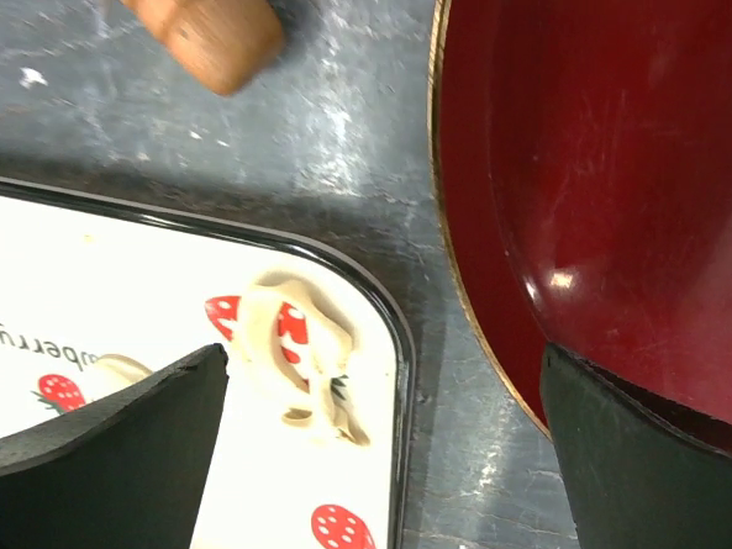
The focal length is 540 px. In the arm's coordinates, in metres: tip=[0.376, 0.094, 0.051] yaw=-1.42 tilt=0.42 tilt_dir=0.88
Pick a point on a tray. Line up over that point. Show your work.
Tray: at (35, 279)
Spot straight below the gripper: (421, 274)
Error right in the picture ≈ -0.183 m
Error up in the picture ≈ -0.032 m
Picture right, in the arm's axes = (cos(yaw), sin(yaw)) = (cos(-1.42), sin(-1.42)) = (0.150, -0.989)
Picture up, in the arm's axes = (-sin(yaw), cos(yaw)) = (0.989, 0.150)
Move = error right × picture right + error up × picture up = -0.183 × (0.150, -0.989) + (-0.032) × (0.989, 0.150) = (-0.059, 0.176) m
New position = tip + move = (0.376, 0.094) + (-0.059, 0.176) = (0.317, 0.270) m
Length of the move = √((-0.059)² + 0.176²) = 0.186 m
Lined up already (within 0.02 m)? 0.186 ≥ 0.02, so no
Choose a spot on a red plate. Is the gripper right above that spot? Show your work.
Red plate: at (672, 133)
Spot straight below the gripper: (421, 274)
Error right in the picture ≈ 0.065 m
Error up in the picture ≈ 0.056 m
Picture right, in the arm's axes = (cos(yaw), sin(yaw)) = (cos(-1.42), sin(-1.42)) = (0.150, -0.989)
Picture up, in the arm's axes = (-sin(yaw), cos(yaw)) = (0.989, 0.150)
Move = error right × picture right + error up × picture up = 0.065 × (0.150, -0.989) + 0.056 × (0.989, 0.150) = (0.065, -0.056) m
New position = tip + move = (0.376, 0.094) + (0.065, -0.056) = (0.441, 0.038) m
Length of the move = √(0.065² + (-0.056)²) = 0.086 m
Lined up (within 0.02 m)? 0.086 ≥ 0.02, so no
